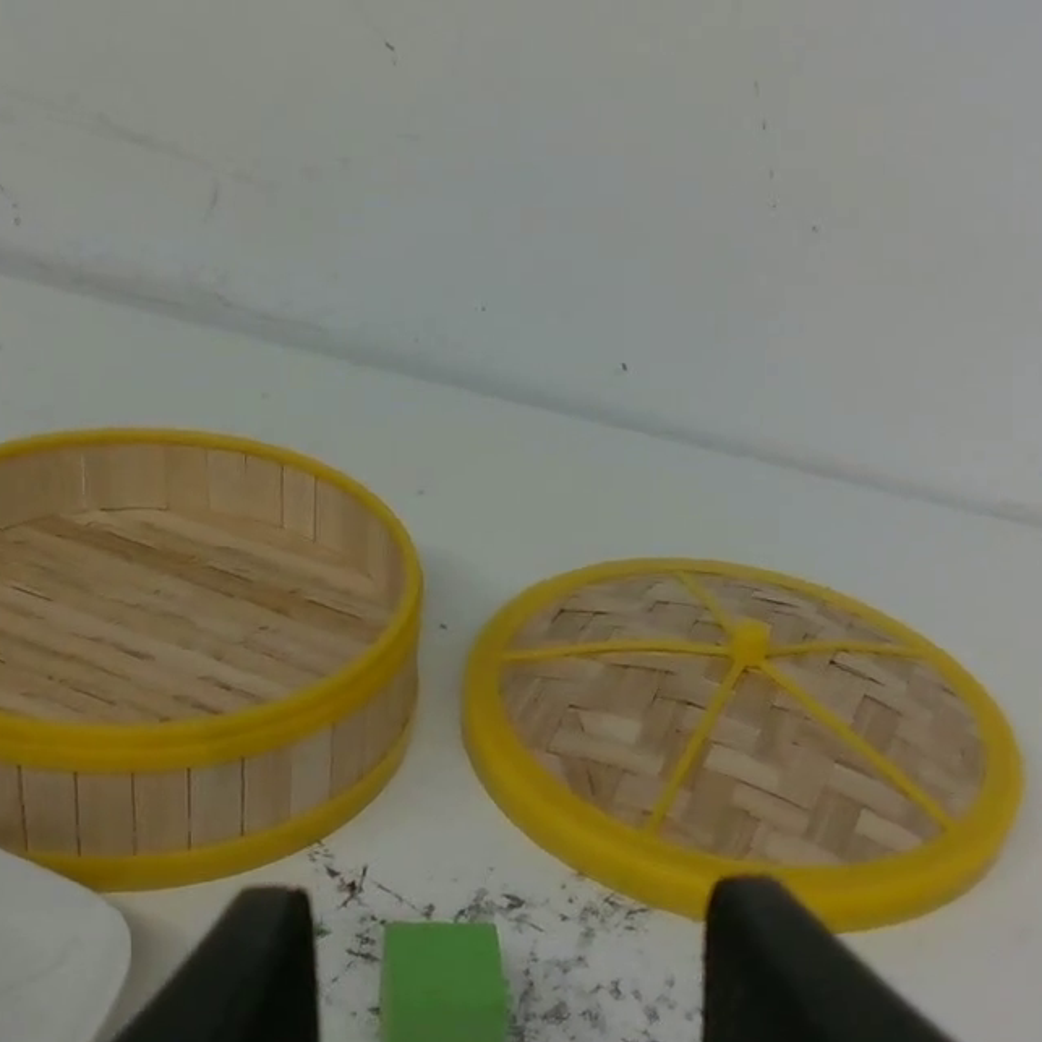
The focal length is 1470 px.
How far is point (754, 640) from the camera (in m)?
0.588
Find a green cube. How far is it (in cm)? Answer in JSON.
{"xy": [441, 958], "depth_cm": 44.4}
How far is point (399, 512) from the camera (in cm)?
73.9
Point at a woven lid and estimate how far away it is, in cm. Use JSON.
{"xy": [721, 726], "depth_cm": 55.5}
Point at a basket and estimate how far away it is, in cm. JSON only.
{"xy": [125, 597], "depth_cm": 60.9}
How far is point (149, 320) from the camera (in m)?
0.917
